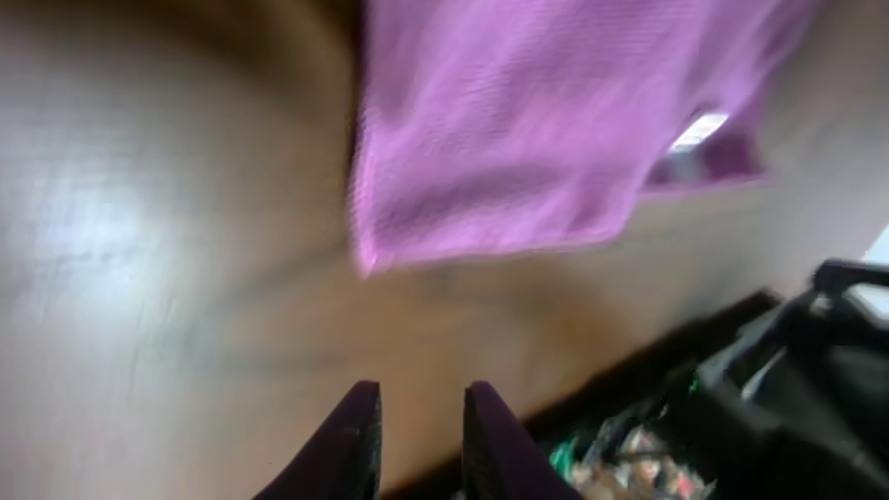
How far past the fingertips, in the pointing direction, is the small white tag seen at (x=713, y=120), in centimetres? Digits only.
16.6
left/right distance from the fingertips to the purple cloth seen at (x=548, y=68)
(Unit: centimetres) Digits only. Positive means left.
-4.4
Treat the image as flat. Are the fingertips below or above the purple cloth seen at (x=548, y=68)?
below
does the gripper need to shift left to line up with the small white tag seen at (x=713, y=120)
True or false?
false
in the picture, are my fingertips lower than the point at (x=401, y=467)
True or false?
false
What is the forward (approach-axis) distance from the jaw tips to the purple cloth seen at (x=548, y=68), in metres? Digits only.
0.097
